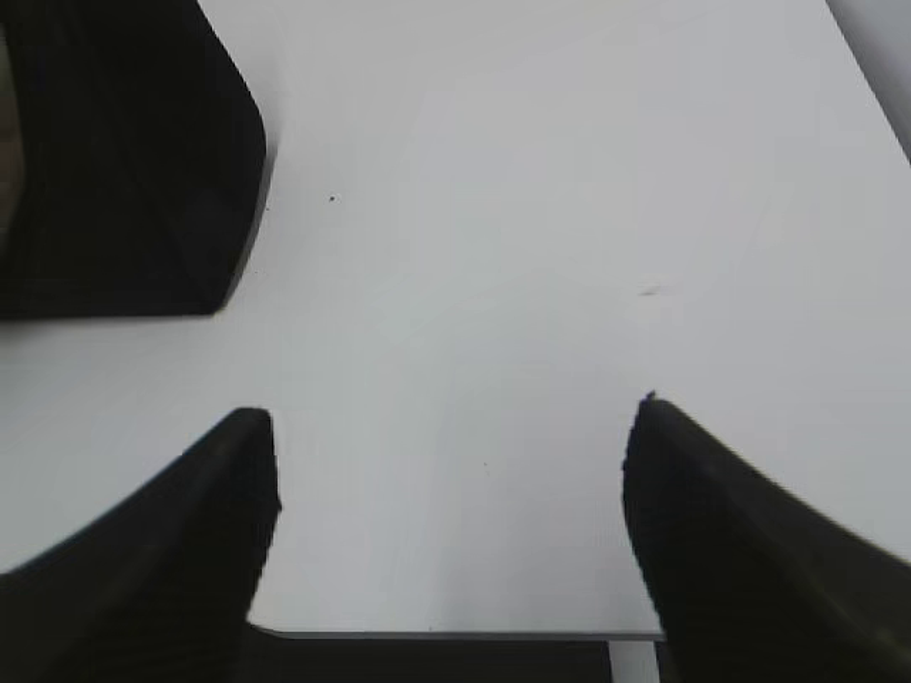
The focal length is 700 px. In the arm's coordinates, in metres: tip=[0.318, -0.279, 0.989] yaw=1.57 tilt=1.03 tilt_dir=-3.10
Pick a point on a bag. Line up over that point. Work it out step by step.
Bag: at (120, 155)
Going straight down, the gripper lands at: (484, 666)
Gap right in the picture ~ -0.162 m
Gap up in the picture ~ 0.210 m
Picture right, in the arm's axes = (cos(yaw), sin(yaw)) = (cos(1.57), sin(1.57)) = (0.001, 1.000)
Picture up, in the arm's axes = (-sin(yaw), cos(yaw)) = (-1.000, 0.001)
Move = gap right * picture right + gap up * picture up = -0.162 * (0.001, 1.000) + 0.210 * (-1.000, 0.001) = (-0.210, -0.162) m
New position = tip + move = (0.318, -0.279) + (-0.210, -0.162) = (0.108, -0.441) m
Length of the move = sqrt((-0.210)**2 + (-0.162)**2) = 0.265 m
Lined up before the move (within 0.02 m)? 0.265 >= 0.02, so no
